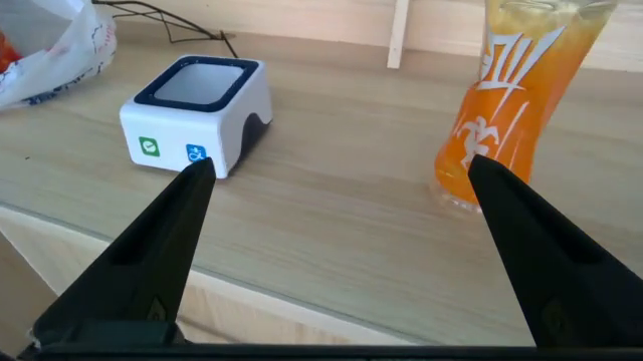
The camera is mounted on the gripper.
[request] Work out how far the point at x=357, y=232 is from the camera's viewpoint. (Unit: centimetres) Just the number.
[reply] 24.2
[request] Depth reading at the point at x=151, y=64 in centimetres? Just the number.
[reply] 52.1
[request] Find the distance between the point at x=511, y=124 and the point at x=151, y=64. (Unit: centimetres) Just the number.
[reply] 52.7
